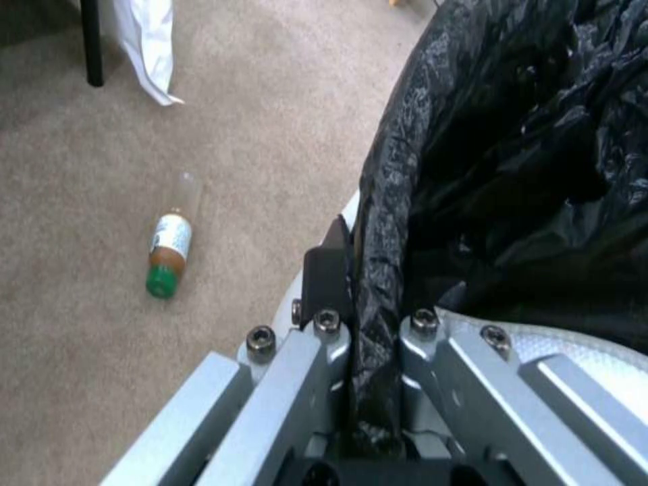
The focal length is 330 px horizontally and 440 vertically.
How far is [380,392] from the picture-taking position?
0.085m

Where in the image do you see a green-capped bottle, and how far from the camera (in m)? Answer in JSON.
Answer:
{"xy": [169, 246], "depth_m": 0.472}

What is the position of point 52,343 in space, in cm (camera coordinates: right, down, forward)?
(-33.5, 9.4, 40.5)

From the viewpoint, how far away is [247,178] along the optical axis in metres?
0.659

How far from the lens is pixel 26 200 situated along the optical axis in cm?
46.4

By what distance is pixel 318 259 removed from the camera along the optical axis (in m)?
0.115

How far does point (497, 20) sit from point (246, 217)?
1.734ft

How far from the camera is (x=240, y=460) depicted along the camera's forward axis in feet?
0.198

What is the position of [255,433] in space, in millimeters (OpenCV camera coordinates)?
(-13, 28, 65)

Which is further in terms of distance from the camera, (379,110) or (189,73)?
(379,110)

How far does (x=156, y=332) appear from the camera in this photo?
461 mm

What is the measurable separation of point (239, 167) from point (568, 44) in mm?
583

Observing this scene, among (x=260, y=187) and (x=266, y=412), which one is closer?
(x=266, y=412)

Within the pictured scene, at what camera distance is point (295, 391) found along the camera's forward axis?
0.073 metres

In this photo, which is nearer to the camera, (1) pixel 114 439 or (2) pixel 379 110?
(1) pixel 114 439

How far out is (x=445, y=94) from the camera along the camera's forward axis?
11.9cm

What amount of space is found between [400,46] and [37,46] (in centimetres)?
113.4

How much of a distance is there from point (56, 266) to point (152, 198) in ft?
0.504
